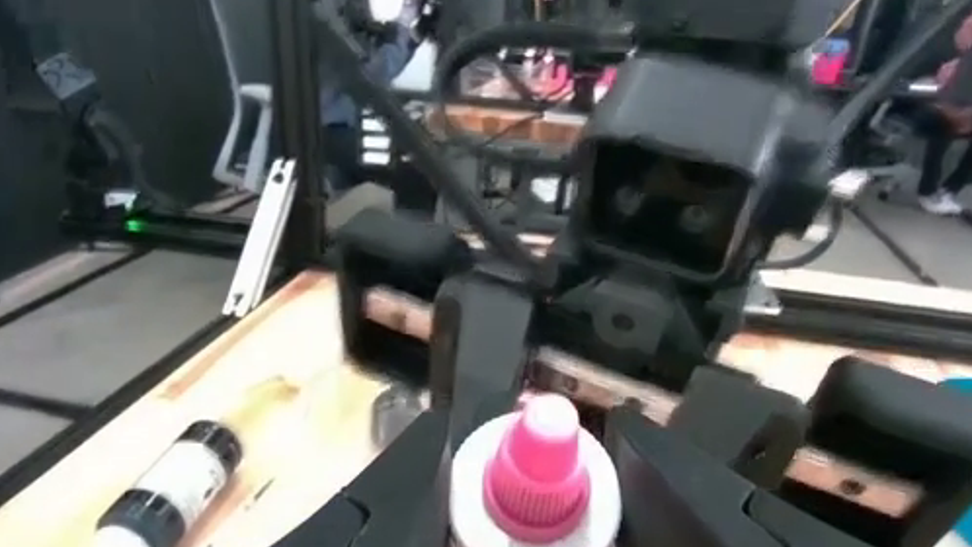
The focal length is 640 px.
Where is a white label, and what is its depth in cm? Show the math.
Position in the image: (186, 477)
Endpoints: (161, 460), (211, 497)
Apparent span = sqrt((211 - 161)^2 + (497 - 460)^2) = 62 px
True span: about 3.1 cm
Depth = focal length * true span / apparent span = 640 * 3.1 / 62 = 32.0 cm
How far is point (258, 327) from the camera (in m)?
0.52
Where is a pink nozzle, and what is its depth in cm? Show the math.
Position in the image: (533, 475)
Endpoints: (536, 397), (536, 542)
Apparent span = 542 - 397 = 145 px
True span: about 1.9 cm
Depth = focal length * true span / apparent span = 640 * 1.9 / 145 = 8.4 cm
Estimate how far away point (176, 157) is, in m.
3.08
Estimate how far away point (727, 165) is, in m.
0.15
